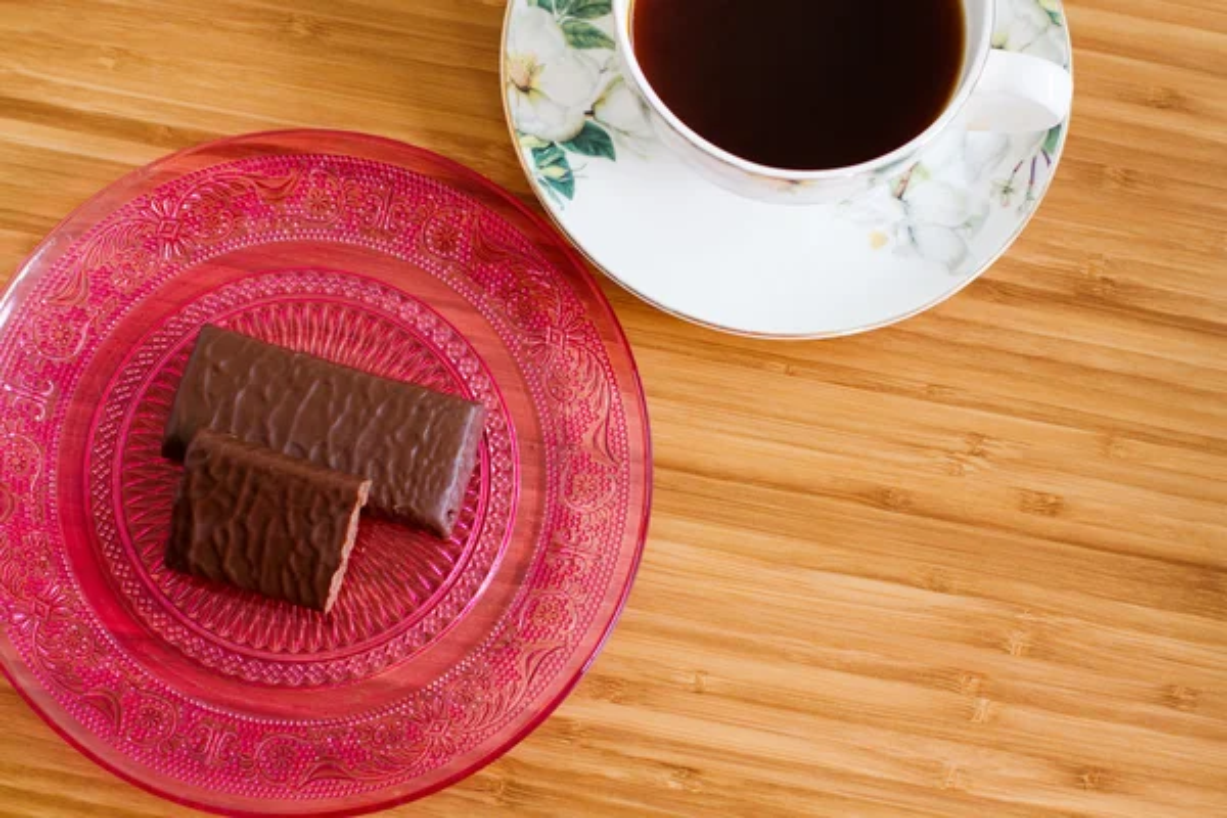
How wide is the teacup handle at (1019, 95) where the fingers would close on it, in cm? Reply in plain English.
The teacup handle at (1019, 95) is roughly 2.5 cm across.

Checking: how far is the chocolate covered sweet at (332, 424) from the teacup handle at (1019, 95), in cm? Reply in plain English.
In the real scene, the chocolate covered sweet at (332, 424) and the teacup handle at (1019, 95) are separated by 18.8 cm, point to point.

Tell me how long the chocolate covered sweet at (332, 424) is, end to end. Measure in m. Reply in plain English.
The estimated length of the chocolate covered sweet at (332, 424) is 0.077 m.

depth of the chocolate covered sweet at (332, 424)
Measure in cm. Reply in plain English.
The distance from the camera to the chocolate covered sweet at (332, 424) is 47.1 cm.

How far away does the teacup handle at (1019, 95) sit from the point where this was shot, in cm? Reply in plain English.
The range from the camera to the teacup handle at (1019, 95) is 43.5 cm.

